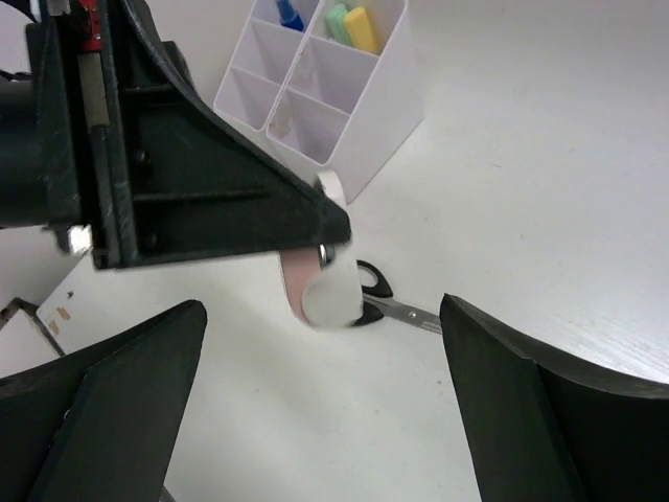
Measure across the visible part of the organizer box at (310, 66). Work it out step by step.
Physical size ≈ 22.3 cm
Edge pixels: (242, 31), (419, 122)
Apparent size = sqrt((419 - 242)^2 + (122 - 31)^2) = 199 px
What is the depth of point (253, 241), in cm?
16.0
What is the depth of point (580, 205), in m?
0.359
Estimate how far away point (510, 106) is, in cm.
43.0
